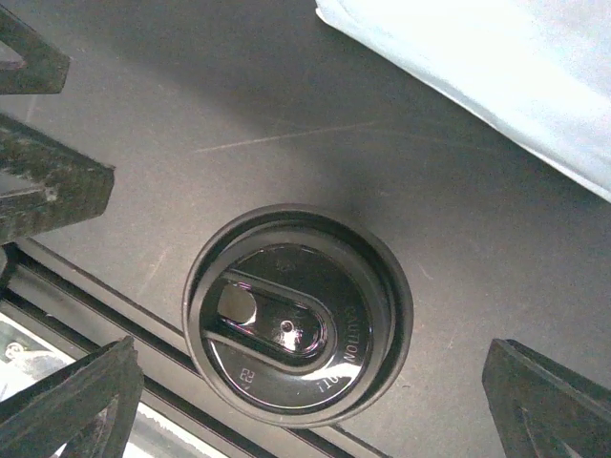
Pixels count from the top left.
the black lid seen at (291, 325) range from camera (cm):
13.4
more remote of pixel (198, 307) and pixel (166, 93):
pixel (166, 93)
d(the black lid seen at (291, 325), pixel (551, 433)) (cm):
8.1
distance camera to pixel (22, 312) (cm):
26.3
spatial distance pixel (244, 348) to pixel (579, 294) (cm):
20.3
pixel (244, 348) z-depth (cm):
13.3
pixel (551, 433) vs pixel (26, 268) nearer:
pixel (551, 433)
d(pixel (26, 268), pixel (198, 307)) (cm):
20.8
